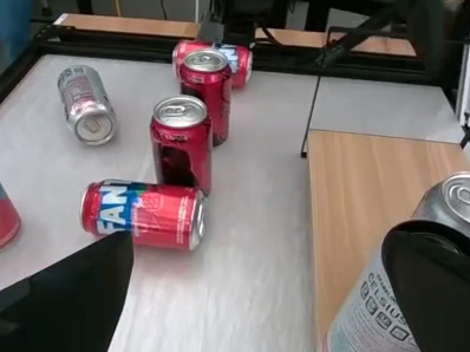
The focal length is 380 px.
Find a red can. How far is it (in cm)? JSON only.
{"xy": [155, 210], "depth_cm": 37.8}
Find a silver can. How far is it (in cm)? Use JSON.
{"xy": [90, 112], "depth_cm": 49.1}
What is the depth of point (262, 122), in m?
0.578
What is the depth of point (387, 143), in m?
0.483
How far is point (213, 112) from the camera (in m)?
0.480
